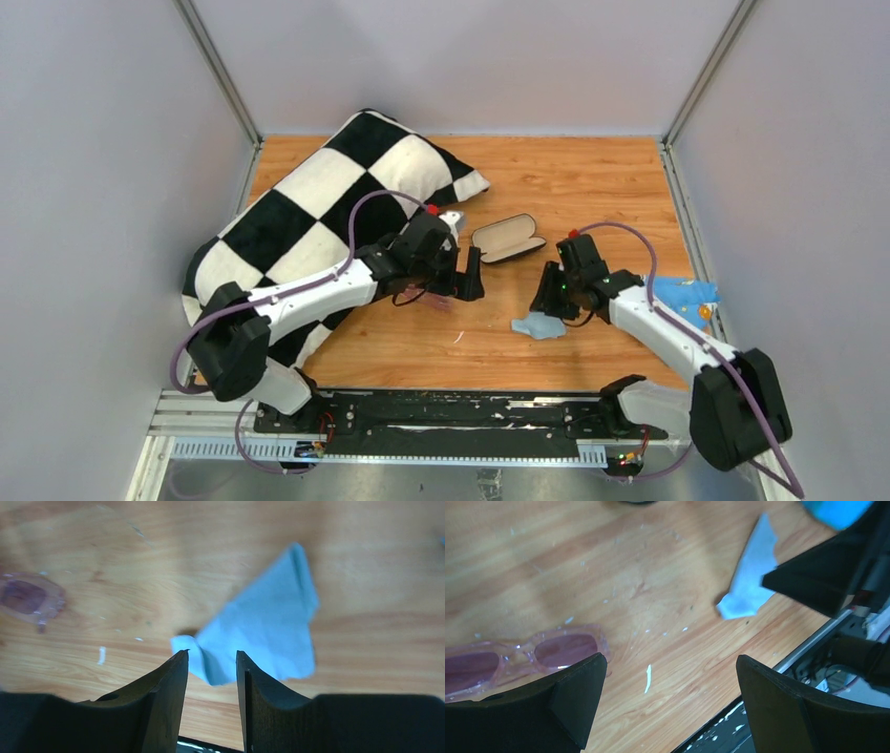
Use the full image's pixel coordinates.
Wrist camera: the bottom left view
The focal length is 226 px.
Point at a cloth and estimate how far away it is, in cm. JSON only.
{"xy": [262, 627], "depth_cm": 16.7}
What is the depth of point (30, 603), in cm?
23.0
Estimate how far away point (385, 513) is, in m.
0.117
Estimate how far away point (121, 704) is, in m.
0.057
